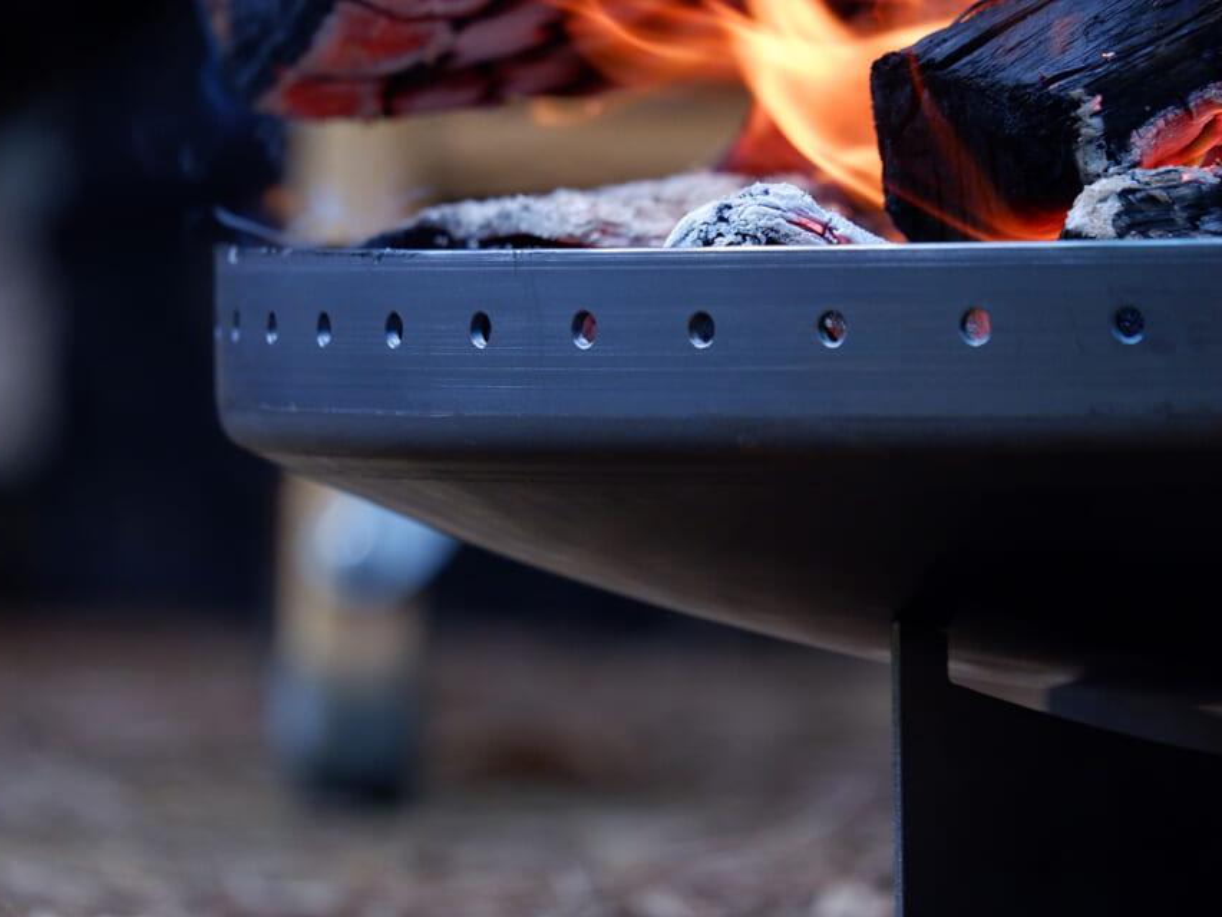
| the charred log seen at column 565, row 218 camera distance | 1.01 metres |
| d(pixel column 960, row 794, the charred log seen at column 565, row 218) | 0.26 metres |
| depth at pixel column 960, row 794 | 0.98 metres |
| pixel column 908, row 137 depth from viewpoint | 0.99 metres |
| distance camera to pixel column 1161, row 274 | 0.80 metres |
